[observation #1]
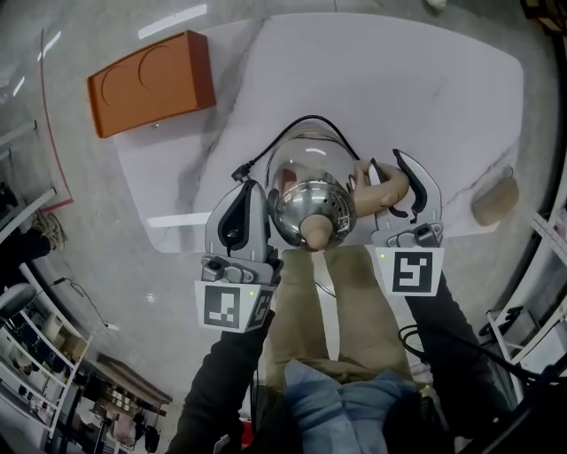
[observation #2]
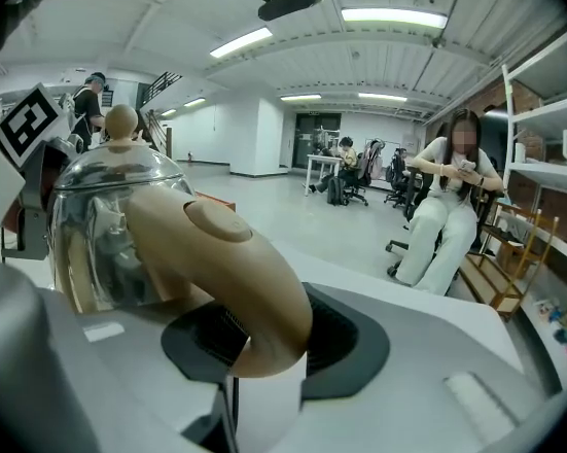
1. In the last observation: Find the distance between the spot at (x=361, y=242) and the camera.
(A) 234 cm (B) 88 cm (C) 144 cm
(C)
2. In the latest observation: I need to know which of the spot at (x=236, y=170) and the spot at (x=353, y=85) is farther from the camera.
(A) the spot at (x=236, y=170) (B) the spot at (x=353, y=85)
(A)
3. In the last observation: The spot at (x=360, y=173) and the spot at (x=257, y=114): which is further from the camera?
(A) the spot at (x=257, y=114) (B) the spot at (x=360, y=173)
(A)
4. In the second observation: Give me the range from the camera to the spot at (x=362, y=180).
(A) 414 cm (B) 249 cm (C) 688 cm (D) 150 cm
(B)
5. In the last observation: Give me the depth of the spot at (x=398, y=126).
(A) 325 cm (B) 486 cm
(A)
